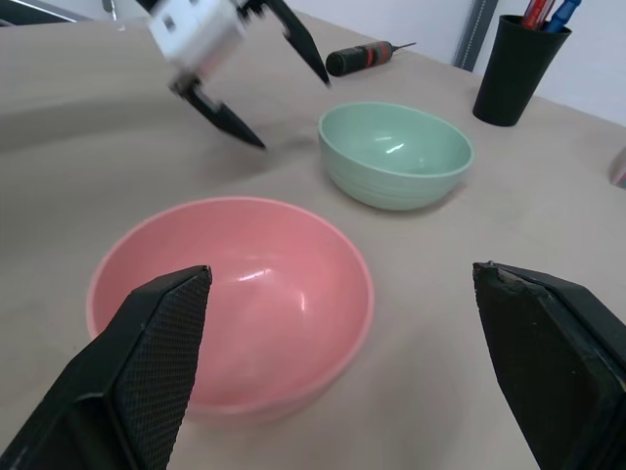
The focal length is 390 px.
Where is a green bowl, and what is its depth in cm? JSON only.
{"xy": [396, 157], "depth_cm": 38.8}
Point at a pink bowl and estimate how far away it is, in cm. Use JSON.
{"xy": [290, 310], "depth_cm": 24.4}
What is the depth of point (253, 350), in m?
0.22
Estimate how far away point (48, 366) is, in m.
0.20
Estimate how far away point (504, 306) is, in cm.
8.4
